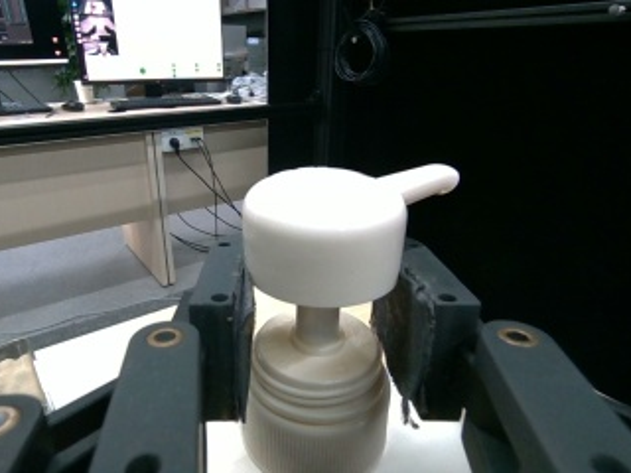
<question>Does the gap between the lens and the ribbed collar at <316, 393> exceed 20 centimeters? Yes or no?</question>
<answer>No.</answer>
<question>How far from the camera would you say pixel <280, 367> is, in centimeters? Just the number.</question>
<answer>8.0</answer>
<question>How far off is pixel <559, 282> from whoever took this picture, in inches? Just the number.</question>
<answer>42.0</answer>
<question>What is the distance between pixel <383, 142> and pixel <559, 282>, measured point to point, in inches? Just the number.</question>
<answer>24.0</answer>
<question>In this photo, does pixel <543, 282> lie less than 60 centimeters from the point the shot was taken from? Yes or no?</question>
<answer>No.</answer>
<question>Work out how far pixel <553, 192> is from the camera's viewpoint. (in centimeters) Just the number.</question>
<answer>102.3</answer>
